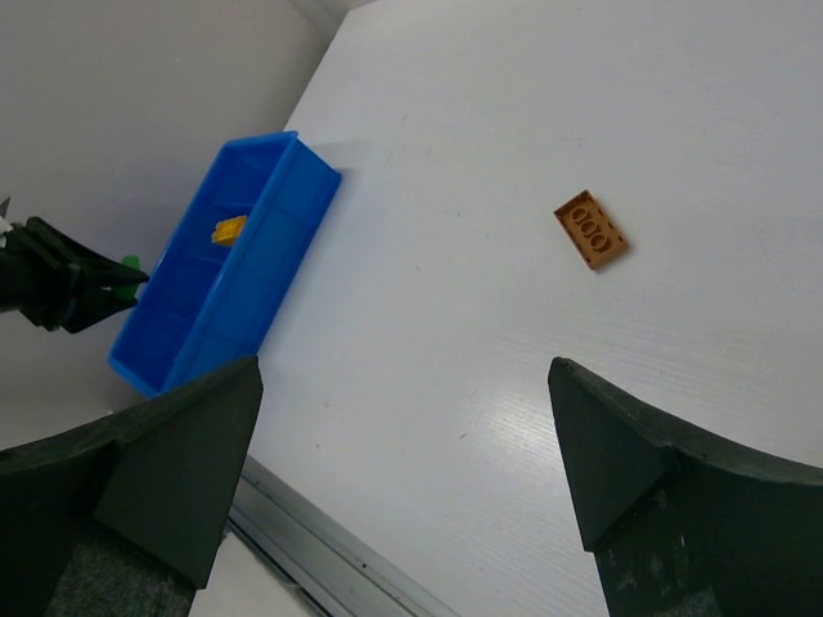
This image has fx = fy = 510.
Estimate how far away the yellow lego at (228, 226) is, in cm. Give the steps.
True size ≈ 4.2 cm
Edges: (220, 244), (234, 217)
Size in pixels = sqrt((234 - 220)^2 + (244 - 217)^2) = 30 px
Depth = focal length * true size / size in pixels = 510 * 4.2 / 30 = 71.4 cm
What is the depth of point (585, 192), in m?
0.397
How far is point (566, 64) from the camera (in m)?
0.490
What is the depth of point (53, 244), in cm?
49.8
